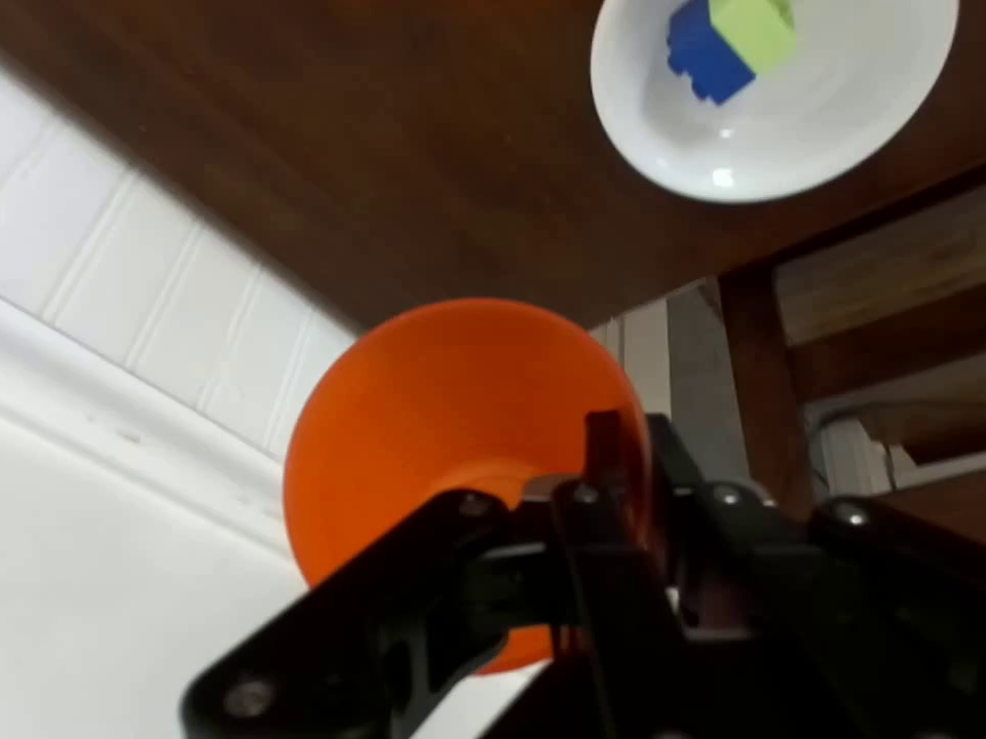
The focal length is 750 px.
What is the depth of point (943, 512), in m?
0.38
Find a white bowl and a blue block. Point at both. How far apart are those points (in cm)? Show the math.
White bowl: at (751, 150), depth ≈ 34.1 cm
Blue block: at (700, 54), depth ≈ 30.9 cm
Gap across the image ≈ 4.4 cm
Depth gap = 34.1 − 30.9 = 3.2 cm
Distance = √(gap across the image² + depth gap²) = √(4.4² + 3.2²) = 5.4 cm
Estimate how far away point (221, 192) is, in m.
0.43
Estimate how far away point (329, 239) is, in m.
0.45
